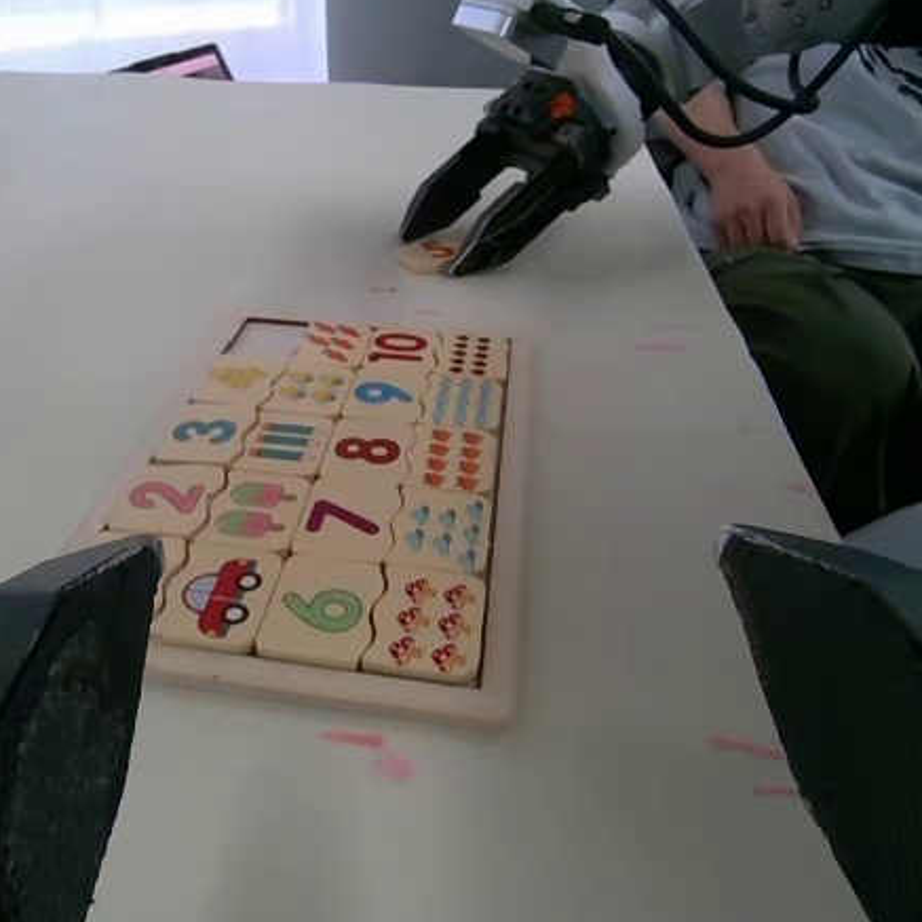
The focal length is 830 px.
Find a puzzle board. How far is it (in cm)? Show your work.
Position in the image: (330, 482)
Edges: (98, 506), (519, 532)
Apparent size = √((519 - 98)² + (532 - 506)²) = 422 px
Real size ≈ 12.5 cm
Depth = focal length · real size / apparent size = 830 · 12.5 / 422 = 24.6 cm
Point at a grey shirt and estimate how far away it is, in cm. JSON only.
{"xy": [910, 171], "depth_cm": 89.9}
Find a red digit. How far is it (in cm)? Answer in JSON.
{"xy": [357, 450], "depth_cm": 27.2}
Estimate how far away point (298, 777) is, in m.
0.178
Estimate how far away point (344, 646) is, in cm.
20.3
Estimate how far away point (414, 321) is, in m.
0.365
